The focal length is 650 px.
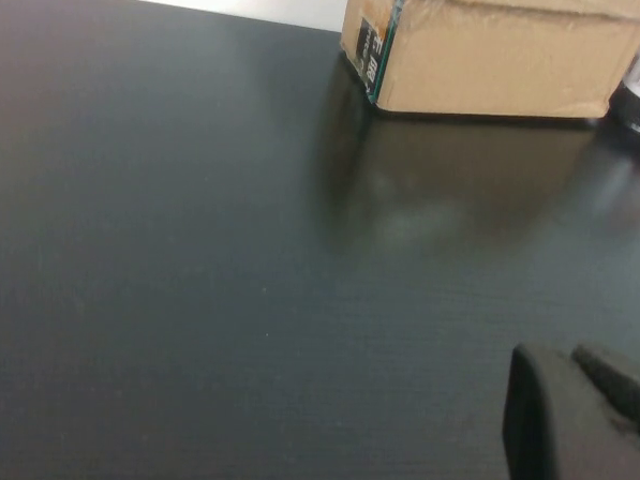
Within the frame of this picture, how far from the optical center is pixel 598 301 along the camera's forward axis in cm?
35.6

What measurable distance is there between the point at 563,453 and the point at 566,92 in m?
0.49

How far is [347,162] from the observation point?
413 millimetres

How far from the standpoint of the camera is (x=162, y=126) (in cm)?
40.0

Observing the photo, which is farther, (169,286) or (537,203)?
(537,203)

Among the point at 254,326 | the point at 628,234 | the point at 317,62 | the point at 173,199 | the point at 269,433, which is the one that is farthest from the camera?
the point at 317,62

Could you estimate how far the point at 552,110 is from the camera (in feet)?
1.70

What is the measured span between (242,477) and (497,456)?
10.4 centimetres

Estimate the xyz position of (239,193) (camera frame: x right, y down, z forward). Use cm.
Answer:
(-4.5, -2.6, 36.4)

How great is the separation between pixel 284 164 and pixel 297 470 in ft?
0.67

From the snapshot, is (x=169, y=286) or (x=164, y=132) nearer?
(x=169, y=286)

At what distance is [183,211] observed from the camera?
1.121 feet

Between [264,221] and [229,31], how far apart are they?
0.795 feet

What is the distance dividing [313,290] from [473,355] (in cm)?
8.1

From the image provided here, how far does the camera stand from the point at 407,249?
356 mm

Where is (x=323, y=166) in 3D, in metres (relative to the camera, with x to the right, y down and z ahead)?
(0.002, -0.046, 0.404)

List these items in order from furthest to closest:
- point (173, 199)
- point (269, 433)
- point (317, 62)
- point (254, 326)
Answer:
1. point (317, 62)
2. point (173, 199)
3. point (254, 326)
4. point (269, 433)

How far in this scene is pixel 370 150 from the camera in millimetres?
431

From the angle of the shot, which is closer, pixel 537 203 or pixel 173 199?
pixel 173 199

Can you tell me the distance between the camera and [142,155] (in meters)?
0.37

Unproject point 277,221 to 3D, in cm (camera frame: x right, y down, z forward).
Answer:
(-2.3, -1.0, 35.2)

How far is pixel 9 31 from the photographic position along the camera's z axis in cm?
45.3

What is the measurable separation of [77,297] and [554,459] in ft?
0.81
